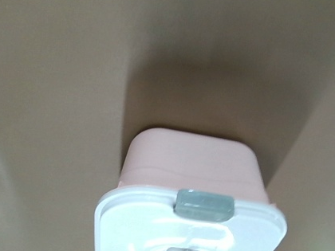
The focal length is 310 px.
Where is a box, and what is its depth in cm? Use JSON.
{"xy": [190, 206], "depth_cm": 33.6}
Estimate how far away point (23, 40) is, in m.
0.354
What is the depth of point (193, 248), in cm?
41.0
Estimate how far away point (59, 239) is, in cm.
69.7
